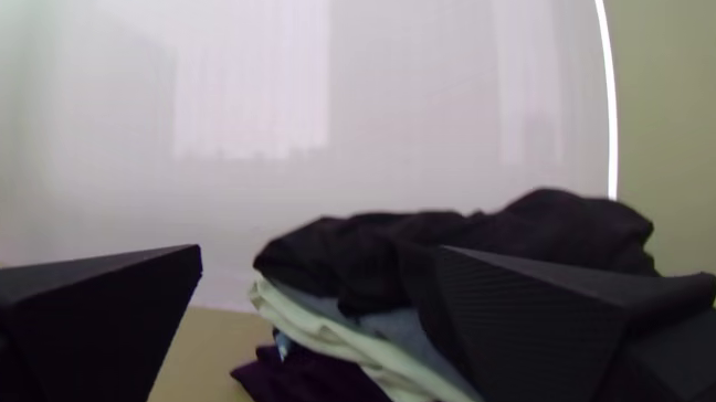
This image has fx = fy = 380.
- does the camera sit more than 100 cm from pixel column 327, row 166
Return a boolean.
- false
- Distance of pixel column 316, row 162 from the lens in centimeters?
- The depth is 67.2 cm.
- For this image, determine the depth of pixel column 192, row 51. Answer in centimeters.
- 64.4 cm or so.
- Tell me if pixel column 446, row 9 is beyond 100 cm from the camera. Return a boolean.
- false
- What is the true 3D distance from pixel column 327, row 166 to pixel column 353, row 181 in centimeters?
- Straight line: 5.3 cm.
- How distant is pixel column 201, row 61 from pixel column 192, row 51 in centimeters?
- Looks like 3.0 cm.
